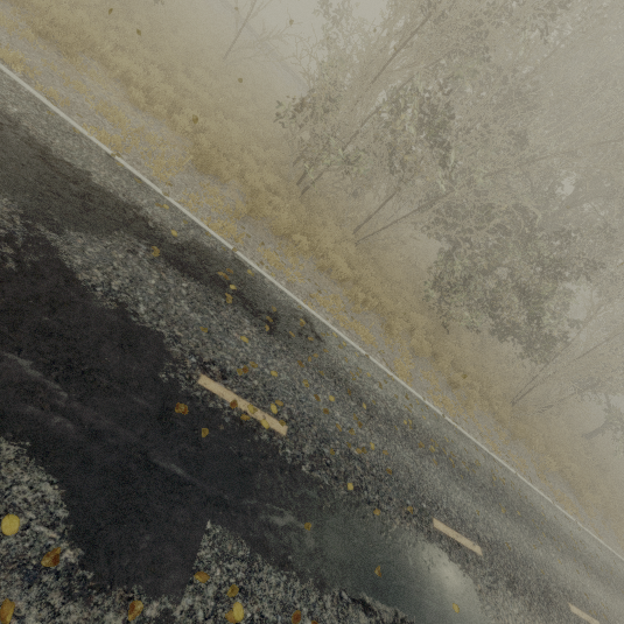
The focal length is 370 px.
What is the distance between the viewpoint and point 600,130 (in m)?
13.3

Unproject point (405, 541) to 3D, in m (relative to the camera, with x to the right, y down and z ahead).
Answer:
(1.51, 3.68, 5.83)

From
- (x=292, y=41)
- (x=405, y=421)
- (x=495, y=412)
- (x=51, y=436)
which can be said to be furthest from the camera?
(x=292, y=41)

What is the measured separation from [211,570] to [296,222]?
9337 millimetres

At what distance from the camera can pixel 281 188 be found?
12333mm

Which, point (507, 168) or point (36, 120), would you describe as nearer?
point (36, 120)

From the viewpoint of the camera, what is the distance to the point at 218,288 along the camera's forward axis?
6685mm

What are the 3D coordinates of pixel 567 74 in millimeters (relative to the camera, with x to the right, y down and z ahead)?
(10160, -9435, 14385)

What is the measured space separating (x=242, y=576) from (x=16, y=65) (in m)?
8.90

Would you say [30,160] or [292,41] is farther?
[292,41]

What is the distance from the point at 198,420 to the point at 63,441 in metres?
1.43

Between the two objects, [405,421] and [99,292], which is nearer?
[99,292]

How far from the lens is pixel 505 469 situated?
10864 mm

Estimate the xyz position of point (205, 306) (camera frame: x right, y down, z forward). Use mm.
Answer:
(-1690, -90, 6128)

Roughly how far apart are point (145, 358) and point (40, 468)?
1600 millimetres

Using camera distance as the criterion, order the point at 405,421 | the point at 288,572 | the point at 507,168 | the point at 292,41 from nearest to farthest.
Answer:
the point at 288,572, the point at 405,421, the point at 507,168, the point at 292,41

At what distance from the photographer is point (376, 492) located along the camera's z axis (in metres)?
6.08

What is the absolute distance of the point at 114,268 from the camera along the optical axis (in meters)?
5.33

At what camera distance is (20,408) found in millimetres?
3550

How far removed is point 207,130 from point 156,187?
15.9 ft

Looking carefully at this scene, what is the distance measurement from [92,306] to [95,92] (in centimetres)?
628

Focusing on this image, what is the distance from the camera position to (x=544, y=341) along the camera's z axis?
16.1 meters

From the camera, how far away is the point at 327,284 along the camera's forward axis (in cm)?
1066
